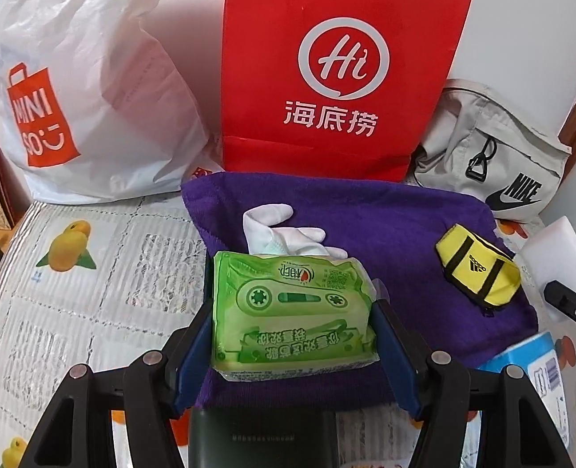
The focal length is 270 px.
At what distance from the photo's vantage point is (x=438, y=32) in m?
0.18

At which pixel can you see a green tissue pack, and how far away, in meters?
(292, 316), 0.097 meters

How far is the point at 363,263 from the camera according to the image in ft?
0.84

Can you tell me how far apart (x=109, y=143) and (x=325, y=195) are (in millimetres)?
217

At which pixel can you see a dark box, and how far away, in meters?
(263,454), 0.102 meters

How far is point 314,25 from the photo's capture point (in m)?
0.18

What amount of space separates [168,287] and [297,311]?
6.31 inches

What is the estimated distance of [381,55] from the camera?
0.20 metres

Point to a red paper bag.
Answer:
[336,58]

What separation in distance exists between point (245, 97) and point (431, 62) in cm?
19.2

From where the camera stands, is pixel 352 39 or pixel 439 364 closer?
pixel 439 364

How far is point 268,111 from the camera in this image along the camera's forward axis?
0.26 m

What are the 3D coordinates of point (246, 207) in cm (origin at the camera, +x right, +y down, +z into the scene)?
(-4.0, -2.6, 26.3)

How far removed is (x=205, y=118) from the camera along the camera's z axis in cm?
28.7

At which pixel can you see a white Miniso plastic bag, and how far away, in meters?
[92, 72], 0.130 meters

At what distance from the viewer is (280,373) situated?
97 millimetres

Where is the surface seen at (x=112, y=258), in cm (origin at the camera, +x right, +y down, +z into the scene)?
(-16.8, 2.4, 22.2)

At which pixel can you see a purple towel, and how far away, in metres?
(367, 209), 0.299 metres

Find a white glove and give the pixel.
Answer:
[283, 232]

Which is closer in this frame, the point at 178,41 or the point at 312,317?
the point at 312,317

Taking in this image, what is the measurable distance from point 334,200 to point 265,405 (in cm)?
21.2

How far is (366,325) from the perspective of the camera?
0.336ft

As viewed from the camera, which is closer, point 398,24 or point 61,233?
point 398,24
